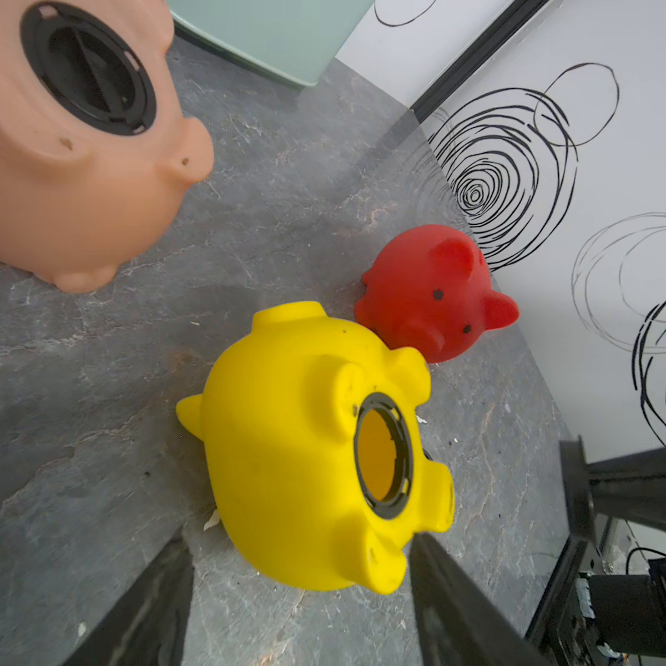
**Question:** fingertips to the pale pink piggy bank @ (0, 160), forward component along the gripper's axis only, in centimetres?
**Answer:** 6cm

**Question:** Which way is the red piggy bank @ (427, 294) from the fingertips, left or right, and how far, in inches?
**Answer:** 4in to the right

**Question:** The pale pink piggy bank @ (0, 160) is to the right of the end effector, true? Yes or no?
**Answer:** no

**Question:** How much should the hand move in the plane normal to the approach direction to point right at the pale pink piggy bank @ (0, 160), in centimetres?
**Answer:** 9cm to the left; 8cm up

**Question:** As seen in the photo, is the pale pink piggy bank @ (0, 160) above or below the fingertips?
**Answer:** above

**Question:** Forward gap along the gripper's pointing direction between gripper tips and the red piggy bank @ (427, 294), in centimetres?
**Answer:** 20cm

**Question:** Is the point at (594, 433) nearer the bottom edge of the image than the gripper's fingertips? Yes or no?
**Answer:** no

